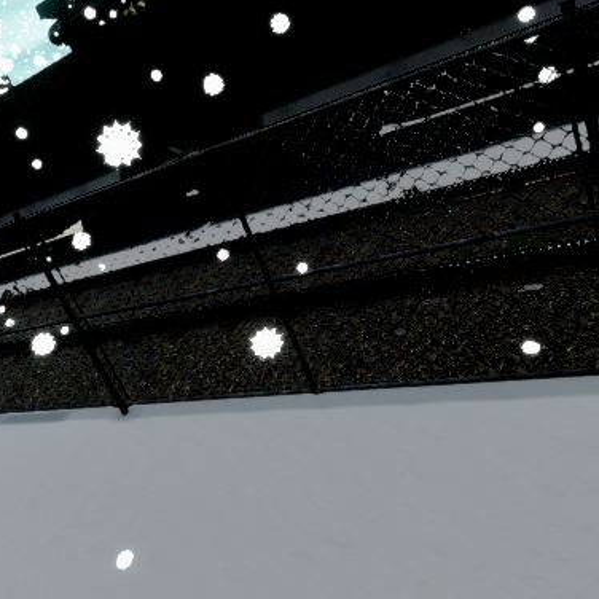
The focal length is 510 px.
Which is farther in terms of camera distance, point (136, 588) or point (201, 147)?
point (201, 147)

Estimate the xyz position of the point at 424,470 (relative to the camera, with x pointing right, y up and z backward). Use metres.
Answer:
(0.75, -1.05, -3.54)

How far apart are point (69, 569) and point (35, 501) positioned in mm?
789

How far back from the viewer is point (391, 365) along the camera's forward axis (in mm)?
3905

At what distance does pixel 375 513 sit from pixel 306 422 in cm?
83

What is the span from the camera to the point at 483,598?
2983 mm

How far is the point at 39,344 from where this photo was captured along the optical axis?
11.2 ft

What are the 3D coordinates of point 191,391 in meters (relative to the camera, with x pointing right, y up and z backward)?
(-1.06, -0.86, -4.92)

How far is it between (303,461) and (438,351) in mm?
1320

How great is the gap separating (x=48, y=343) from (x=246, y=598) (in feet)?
6.84

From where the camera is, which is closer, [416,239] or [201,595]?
[201,595]

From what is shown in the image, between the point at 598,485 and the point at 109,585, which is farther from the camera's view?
the point at 109,585

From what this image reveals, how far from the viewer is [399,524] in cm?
340

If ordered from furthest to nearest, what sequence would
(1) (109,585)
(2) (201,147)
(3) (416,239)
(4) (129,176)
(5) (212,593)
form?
(4) (129,176), (2) (201,147), (3) (416,239), (1) (109,585), (5) (212,593)

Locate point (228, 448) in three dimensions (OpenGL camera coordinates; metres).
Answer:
(-0.61, -1.19, -4.25)

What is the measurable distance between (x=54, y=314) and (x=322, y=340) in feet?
18.9

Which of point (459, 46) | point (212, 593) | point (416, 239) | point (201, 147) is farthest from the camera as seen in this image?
point (201, 147)

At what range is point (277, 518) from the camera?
372 centimetres

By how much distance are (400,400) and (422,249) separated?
121cm

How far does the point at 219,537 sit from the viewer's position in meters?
3.78

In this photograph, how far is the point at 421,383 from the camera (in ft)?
12.7

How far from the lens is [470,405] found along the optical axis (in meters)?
3.71

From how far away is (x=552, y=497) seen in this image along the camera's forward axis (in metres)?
3.21
